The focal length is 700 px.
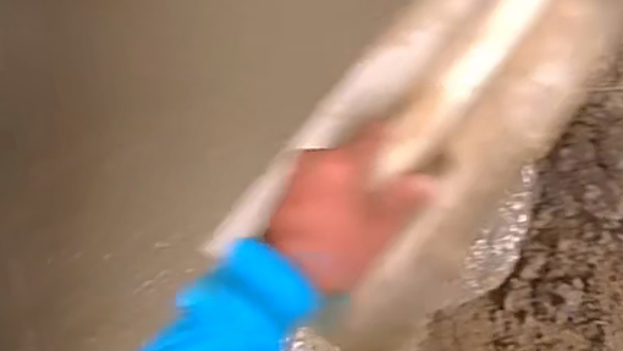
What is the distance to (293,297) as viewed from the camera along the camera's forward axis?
39.2 centimetres

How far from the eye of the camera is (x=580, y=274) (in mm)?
582

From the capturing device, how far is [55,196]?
0.651 metres

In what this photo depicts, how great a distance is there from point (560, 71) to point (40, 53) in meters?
0.440

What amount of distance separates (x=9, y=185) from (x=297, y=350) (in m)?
0.287

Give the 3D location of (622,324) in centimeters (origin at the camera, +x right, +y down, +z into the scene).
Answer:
(26.9, 12.8, 57.3)

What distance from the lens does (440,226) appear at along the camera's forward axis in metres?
0.486

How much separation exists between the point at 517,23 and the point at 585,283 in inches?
9.69

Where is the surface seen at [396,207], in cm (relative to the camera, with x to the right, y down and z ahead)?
(5.7, 2.0, 44.6)

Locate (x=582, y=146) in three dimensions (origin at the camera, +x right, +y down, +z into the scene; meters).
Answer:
(0.241, -0.026, 0.591)

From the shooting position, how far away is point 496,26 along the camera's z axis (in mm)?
474

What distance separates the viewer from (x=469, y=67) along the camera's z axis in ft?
1.550

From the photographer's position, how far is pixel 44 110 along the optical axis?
0.645 metres

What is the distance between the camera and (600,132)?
583 millimetres

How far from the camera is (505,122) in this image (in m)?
0.475

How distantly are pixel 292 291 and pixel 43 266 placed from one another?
1.099 ft
